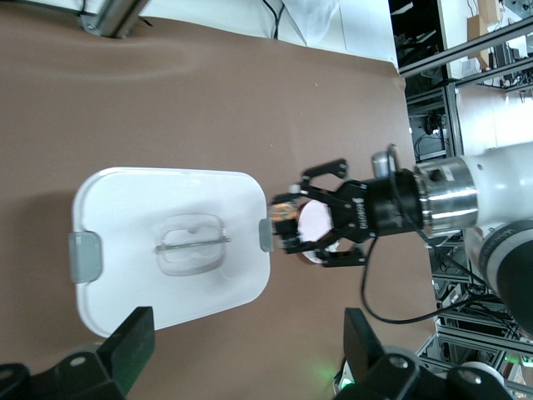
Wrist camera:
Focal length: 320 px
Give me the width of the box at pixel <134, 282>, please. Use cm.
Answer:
Approximately 32.2 centimetres.
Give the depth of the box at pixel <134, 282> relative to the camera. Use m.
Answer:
Approximately 0.452 metres.
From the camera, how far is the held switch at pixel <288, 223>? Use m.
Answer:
Approximately 0.444 metres.
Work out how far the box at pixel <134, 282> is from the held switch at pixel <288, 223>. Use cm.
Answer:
Approximately 23.2 centimetres.
